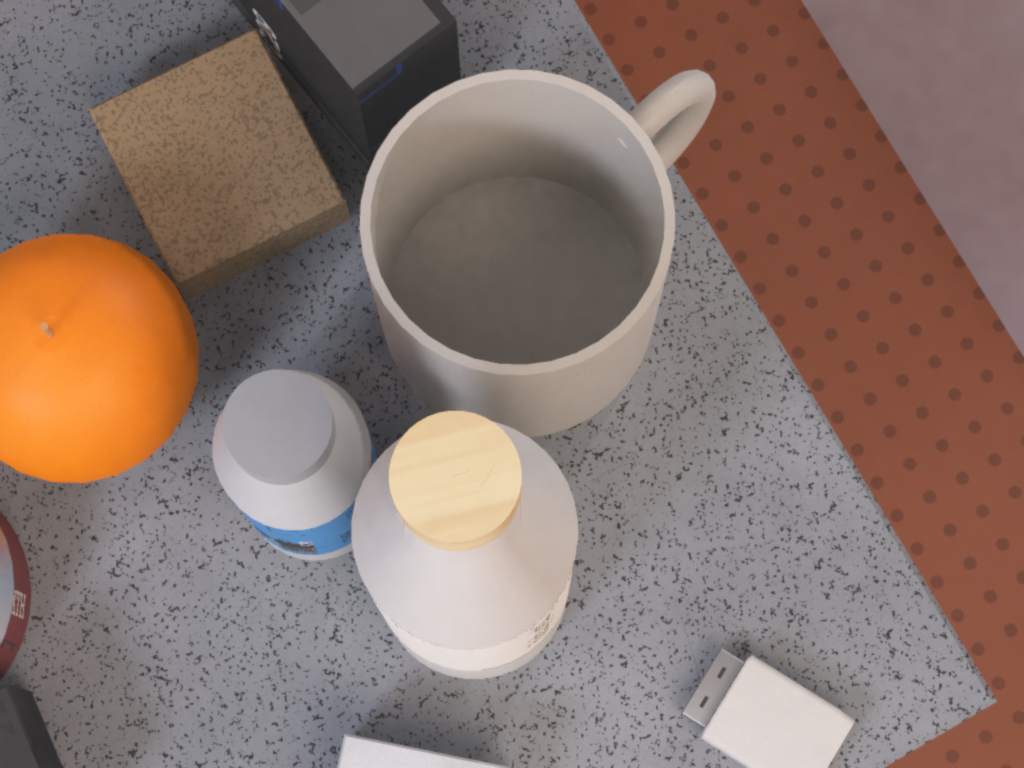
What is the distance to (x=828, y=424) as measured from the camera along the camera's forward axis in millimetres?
770

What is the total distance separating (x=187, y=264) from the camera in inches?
29.66

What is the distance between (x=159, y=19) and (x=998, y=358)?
809 millimetres

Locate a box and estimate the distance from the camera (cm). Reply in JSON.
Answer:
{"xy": [220, 164], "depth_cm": 76.0}

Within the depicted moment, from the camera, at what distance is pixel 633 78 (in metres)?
1.512

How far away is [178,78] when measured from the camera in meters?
0.765

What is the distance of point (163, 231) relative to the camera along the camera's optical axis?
75.6 cm

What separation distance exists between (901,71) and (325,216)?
2.366 ft

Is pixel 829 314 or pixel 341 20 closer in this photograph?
pixel 341 20

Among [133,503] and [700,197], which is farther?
[700,197]

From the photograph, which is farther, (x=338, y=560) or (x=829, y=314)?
(x=829, y=314)

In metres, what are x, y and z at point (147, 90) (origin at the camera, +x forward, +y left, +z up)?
(0.765, 0.118, 0.095)

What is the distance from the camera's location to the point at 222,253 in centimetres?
75.4

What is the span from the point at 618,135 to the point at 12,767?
0.263 metres

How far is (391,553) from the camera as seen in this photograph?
0.595 meters

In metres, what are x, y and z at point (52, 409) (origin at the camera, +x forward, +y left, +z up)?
(0.702, 0.137, -0.008)

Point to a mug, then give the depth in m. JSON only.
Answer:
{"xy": [525, 241], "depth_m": 0.776}

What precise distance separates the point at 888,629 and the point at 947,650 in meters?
0.020

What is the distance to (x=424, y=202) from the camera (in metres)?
0.764
